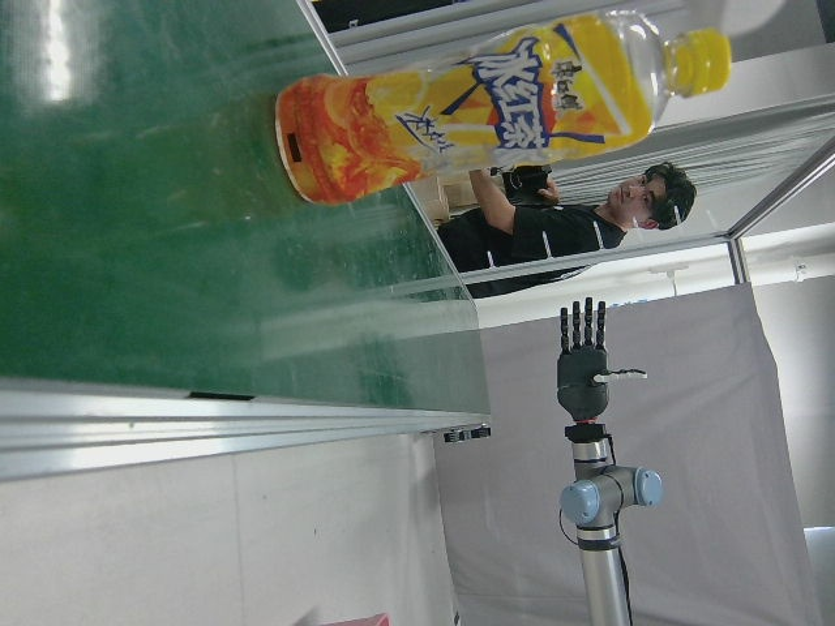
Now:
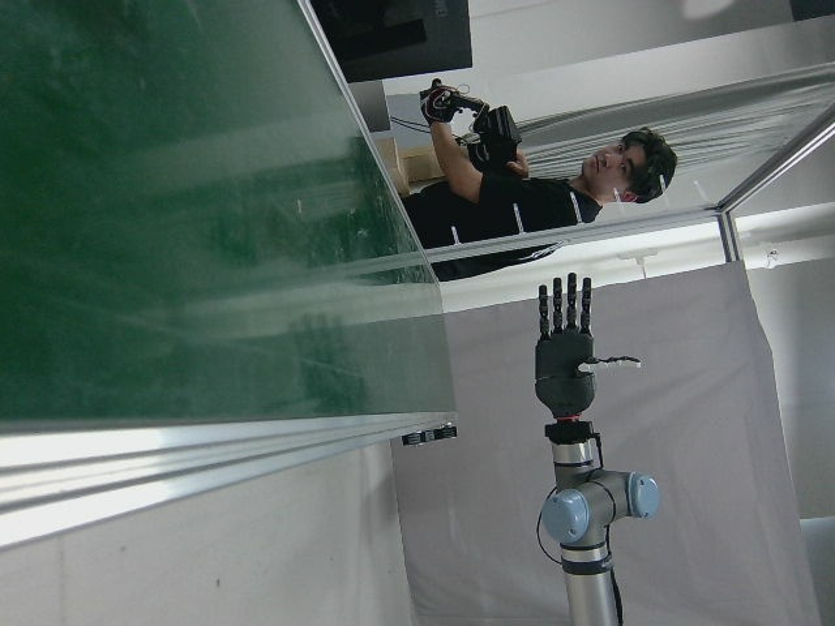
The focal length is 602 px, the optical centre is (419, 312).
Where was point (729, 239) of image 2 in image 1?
[738, 263]
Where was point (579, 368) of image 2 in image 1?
[595, 379]
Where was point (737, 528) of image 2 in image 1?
[743, 523]
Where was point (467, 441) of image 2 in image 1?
[500, 441]
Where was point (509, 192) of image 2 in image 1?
[539, 223]
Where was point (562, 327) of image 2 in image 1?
[580, 344]
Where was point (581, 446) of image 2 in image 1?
[596, 445]
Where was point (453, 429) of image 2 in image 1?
[487, 430]
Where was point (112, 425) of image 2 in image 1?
[349, 404]
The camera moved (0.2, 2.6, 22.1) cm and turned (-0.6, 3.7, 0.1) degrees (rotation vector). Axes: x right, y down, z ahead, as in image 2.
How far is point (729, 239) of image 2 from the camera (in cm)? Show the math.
Match in image 1: (738, 263)
Lens distortion: small
Without the rotation = (738, 263) rotated by (0.6, -3.7, -0.1) degrees = (690, 258)
Disparity in x = 690 - 729 = -39 px
Pixels from centre = 690 - 419 = 271 px
Depth = (focal length · move right - pixels from centre · move ahead) / disparity = (602 · 0.2 - 271 · 22.1) / (-39) = (120.4 - 5989.1) / (-39) = -5868.7 / (-39) = 150.5 cm
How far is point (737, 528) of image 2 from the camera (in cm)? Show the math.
Match in image 1: (743, 523)
Lens distortion: small
Without the rotation = (743, 523) rotated by (0.6, -3.7, -0.1) degrees = (694, 509)
Disparity in x = 694 - 737 = -43 px
Pixels from centre = 694 - 419 = 275 px
Depth = (focal length · move right - pixels from centre · move ahead) / disparity = (602 · 0.2 - 275 · 22.1) / (-43) = (120.4 - 6077.5) / (-43) = -5957.1 / (-43) = 138.5 cm
